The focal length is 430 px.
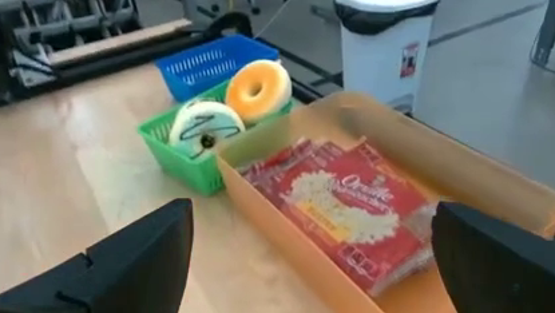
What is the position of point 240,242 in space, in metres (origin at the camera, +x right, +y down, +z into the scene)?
(-0.035, 0.080, 0.407)

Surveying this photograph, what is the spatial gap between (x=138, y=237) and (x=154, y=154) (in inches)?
16.67

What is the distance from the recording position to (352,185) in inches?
16.08

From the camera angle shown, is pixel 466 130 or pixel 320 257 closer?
pixel 320 257

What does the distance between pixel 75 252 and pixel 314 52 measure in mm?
2529

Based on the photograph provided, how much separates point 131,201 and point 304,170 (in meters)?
0.19

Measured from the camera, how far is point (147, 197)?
0.47 m

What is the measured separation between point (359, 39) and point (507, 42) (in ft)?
4.95

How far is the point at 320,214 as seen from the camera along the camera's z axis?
0.38m

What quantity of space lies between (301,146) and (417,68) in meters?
1.66

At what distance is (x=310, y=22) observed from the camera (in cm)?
324.5

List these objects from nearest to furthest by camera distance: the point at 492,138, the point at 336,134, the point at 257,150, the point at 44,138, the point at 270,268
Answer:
the point at 270,268
the point at 257,150
the point at 336,134
the point at 44,138
the point at 492,138

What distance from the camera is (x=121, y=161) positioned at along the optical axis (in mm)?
526

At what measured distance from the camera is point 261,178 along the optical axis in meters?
0.43

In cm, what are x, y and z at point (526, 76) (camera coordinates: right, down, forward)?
(135.5, -43.5, 236.5)

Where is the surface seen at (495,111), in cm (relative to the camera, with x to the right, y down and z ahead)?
(105.3, -21.8, 210.4)

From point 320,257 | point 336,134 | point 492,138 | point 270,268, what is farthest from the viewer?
point 492,138

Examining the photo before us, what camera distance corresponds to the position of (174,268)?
9.2 cm

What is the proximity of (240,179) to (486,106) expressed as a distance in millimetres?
2083

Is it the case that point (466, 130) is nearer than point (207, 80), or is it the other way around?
point (207, 80)

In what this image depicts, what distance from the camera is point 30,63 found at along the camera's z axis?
695 millimetres

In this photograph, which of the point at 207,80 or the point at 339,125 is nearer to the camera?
the point at 339,125

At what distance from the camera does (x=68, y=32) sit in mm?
2109
